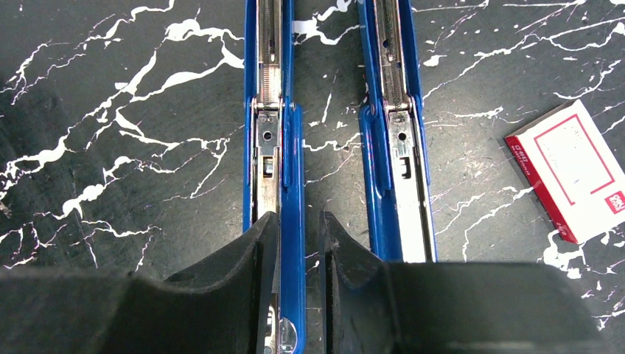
1. How far are the gripper fingertips from the small white box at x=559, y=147?
The gap from the gripper tips to the small white box is around 146 mm.
